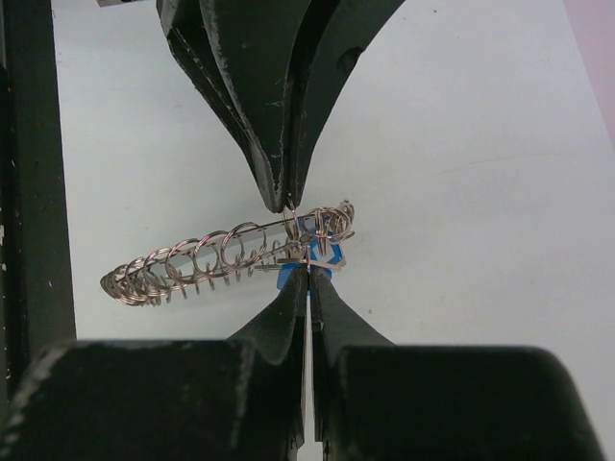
range the surface at x=61, y=241 to the surface at x=136, y=176 - 0.078 m.
depth to the surface at x=136, y=176 - 0.318 m.
the surface at x=61, y=241 depth - 0.293 m.
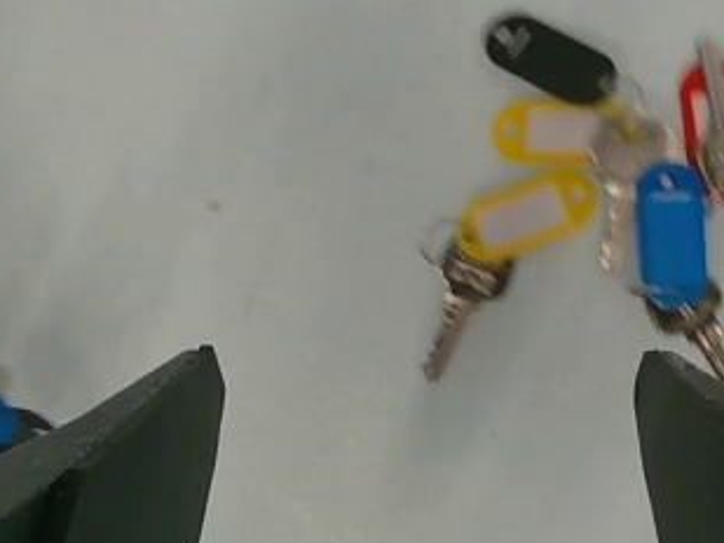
range the surface at x=359, y=377 to the surface at x=518, y=10 - 0.139 m.
depth to the surface at x=317, y=143 - 0.324 m.
the surface at x=38, y=127 depth - 0.341 m.
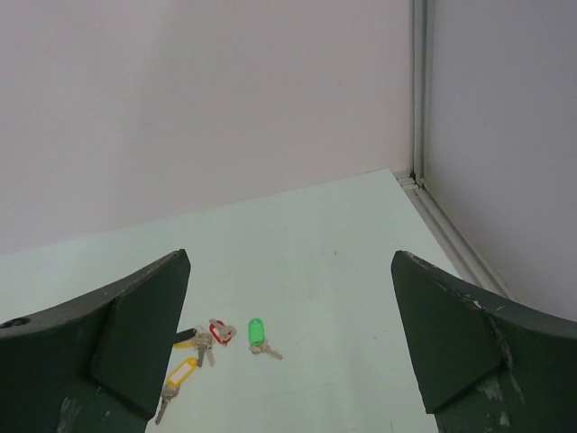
range the surface at x=122, y=135 to the surface at x=491, y=26 - 0.645 m.
depth to the surface at x=332, y=334 - 0.494 m.
the surface at x=24, y=151 depth - 0.688 m.
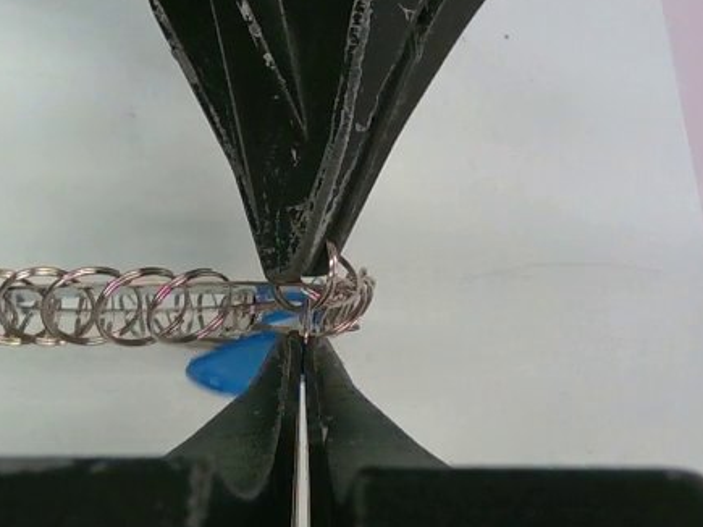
range the surface at x=196, y=8 to the surface at x=223, y=379 - 0.258 m.
depth to the surface at x=375, y=351 - 0.429 m.
the surface at x=223, y=379 depth - 0.364 m.
